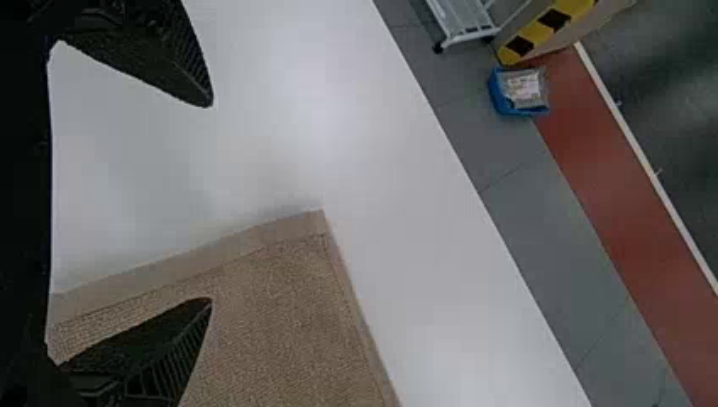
From the lens, the towel at (288,338) is about 23.6 cm away.
From the lens, the surface at (368,238) is about 29.0 cm away.
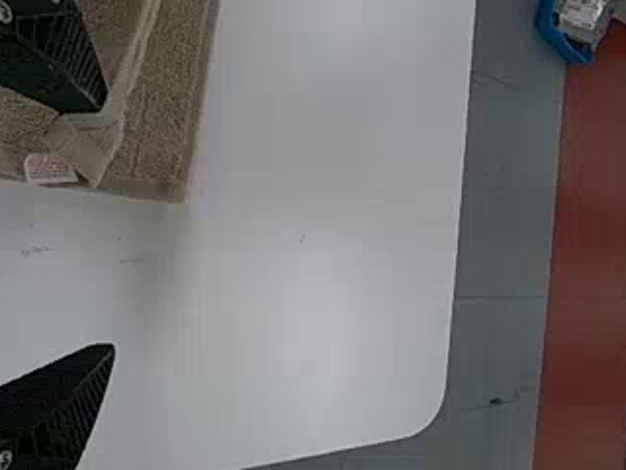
From the lens, the towel at (169,128) is about 23.6 cm away.
From the lens, the surface at (511,230) is about 174.3 cm away.
